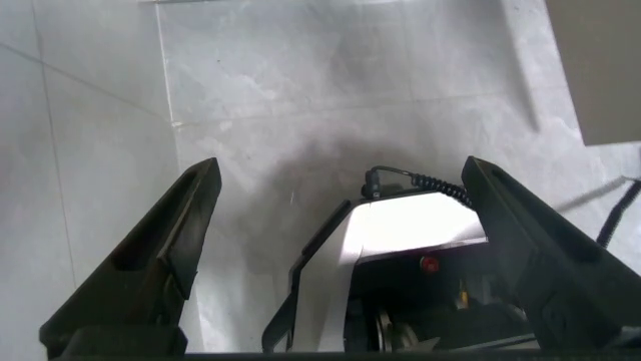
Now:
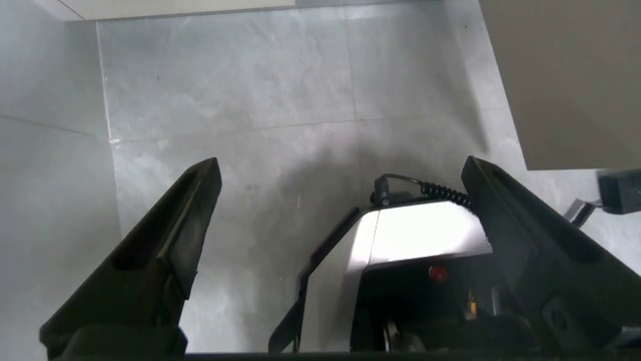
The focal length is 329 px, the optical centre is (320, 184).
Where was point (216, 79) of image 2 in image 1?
[277, 61]
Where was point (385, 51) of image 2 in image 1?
[439, 33]
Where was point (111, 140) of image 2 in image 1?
[173, 124]
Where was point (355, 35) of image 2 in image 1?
[411, 17]
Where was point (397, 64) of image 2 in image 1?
[451, 46]
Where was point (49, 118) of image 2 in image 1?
[133, 97]
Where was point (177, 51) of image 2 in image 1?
[238, 33]
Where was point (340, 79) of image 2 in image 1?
[396, 61]
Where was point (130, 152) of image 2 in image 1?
[191, 136]
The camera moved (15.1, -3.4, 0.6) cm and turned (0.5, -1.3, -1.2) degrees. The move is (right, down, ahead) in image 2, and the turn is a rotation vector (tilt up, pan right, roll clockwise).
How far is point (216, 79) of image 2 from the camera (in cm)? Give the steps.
Same point in image 1: (277, 61)
Lens distortion: small
With the camera's turn undone = (277, 61) rotated by (-0.5, 1.3, 1.2) degrees = (287, 64)
Disparity in x = 287 − 216 = 71 px
Pixels from centre = 287 − 320 = -33 px
Depth = (focal length × move right − pixels from centre × move ahead) ÷ disparity = (329 × 15.1 − (-33) × 0.6) ÷ 71 = (4967.9 − (-19.8)) ÷ 71 = 4987.7 ÷ 71 = 70.2 cm
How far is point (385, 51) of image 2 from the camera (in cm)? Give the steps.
Same point in image 1: (439, 33)
Lens distortion: small
With the camera's turn undone = (439, 33) rotated by (-0.5, 1.3, 1.2) degrees = (450, 38)
Disparity in x = 450 − 385 = 65 px
Pixels from centre = 450 − 320 = 130 px
Depth = (focal length × move right − pixels from centre × move ahead) ÷ disparity = (329 × 15.1 − 130 × 0.6) ÷ 65 = (4967.9 − 78) ÷ 65 = 4889.9 ÷ 65 = 75.2 cm
